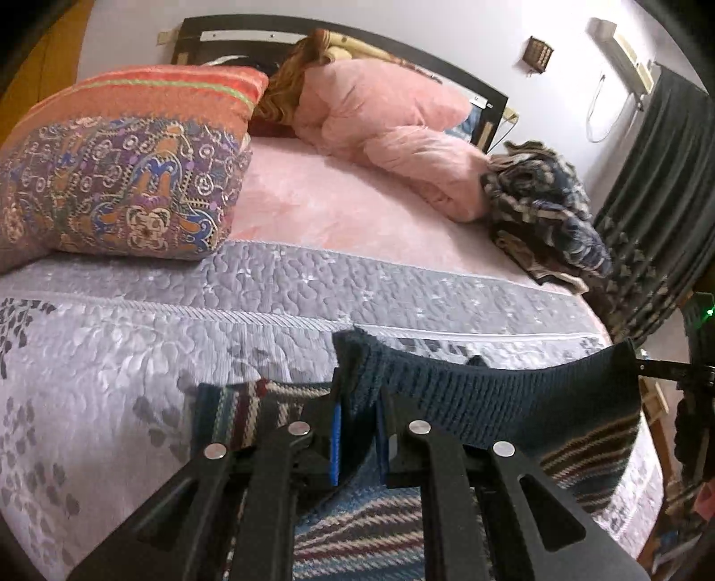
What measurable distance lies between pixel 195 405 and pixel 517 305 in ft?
1.874

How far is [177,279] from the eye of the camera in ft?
0.992

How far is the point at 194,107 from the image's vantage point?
0.751 feet

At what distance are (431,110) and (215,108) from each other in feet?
2.360

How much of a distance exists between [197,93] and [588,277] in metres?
1.177

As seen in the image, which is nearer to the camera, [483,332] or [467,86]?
[483,332]

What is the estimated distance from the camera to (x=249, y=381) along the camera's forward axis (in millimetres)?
249

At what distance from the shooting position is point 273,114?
0.744 meters

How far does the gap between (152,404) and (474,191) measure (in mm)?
754

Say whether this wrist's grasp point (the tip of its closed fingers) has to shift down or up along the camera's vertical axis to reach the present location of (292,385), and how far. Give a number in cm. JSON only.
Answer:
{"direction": "down", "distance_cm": 4.5}

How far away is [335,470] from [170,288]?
33.1cm

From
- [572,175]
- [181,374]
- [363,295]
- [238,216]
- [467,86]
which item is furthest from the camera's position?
[467,86]

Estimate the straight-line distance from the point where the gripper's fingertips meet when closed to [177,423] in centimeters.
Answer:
20.0

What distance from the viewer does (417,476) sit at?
0.210 ft

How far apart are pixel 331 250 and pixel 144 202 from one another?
0.295 meters

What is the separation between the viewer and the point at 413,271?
470 millimetres

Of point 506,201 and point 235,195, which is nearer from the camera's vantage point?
point 235,195

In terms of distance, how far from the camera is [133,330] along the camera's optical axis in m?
0.236

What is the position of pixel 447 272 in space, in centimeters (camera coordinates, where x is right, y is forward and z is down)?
(17.2, 50.3, -6.0)

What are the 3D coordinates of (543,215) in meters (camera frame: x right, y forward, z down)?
(0.426, 0.499, -0.202)

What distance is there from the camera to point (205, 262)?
0.336 metres

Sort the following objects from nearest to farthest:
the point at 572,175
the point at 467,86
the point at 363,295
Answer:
the point at 363,295, the point at 572,175, the point at 467,86

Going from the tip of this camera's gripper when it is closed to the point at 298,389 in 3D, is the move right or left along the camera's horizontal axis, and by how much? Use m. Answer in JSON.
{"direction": "left", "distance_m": 0.057}

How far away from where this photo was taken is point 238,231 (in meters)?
0.408

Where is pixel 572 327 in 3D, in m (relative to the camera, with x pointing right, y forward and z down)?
(0.549, 0.539, 0.061)

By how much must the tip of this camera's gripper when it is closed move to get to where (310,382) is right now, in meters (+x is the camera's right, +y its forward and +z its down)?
(-0.048, 0.144, 0.047)

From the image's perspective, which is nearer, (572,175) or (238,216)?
(238,216)
